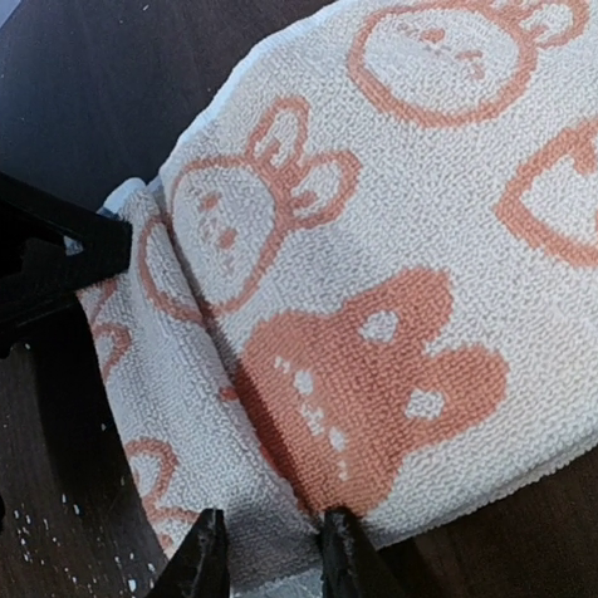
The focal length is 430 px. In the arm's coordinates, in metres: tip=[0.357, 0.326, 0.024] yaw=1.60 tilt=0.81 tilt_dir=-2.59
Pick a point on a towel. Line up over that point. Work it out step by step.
Towel: at (386, 308)
Where the gripper would land: (275, 527)
Offset right in the picture ≈ 0.029 m
Offset up in the picture ≈ 0.049 m
Picture right, in the arm's axes = (cos(yaw), sin(yaw)) = (cos(1.60), sin(1.60)) = (-0.029, 1.000)
Picture up, in the arm's axes = (-sin(yaw), cos(yaw)) = (-1.000, -0.029)
Move = offset right * picture right + offset up * picture up = 0.029 * (-0.029, 1.000) + 0.049 * (-1.000, -0.029) = (-0.050, 0.028) m
New position = tip + move = (0.357, 0.326) + (-0.050, 0.028) = (0.307, 0.354) m
Length of the move = sqrt((-0.050)^2 + 0.028^2) = 0.057 m
Lined up before moving (within 0.02 m)? 0.057 >= 0.02, so no
